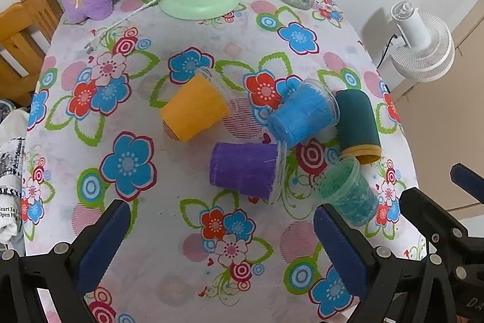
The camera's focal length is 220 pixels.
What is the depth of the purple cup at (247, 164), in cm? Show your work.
Actual size ≈ 5.8 cm
Edge pixels: (244, 194), (250, 143)
Size in pixels = √((250 - 244)² + (194 - 143)²) = 51 px
Distance = focal length · actual size / size in pixels = 220 · 5.8 / 51 = 25.0 cm
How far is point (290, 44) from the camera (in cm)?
37.6
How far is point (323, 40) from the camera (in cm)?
38.9
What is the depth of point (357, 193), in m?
0.221
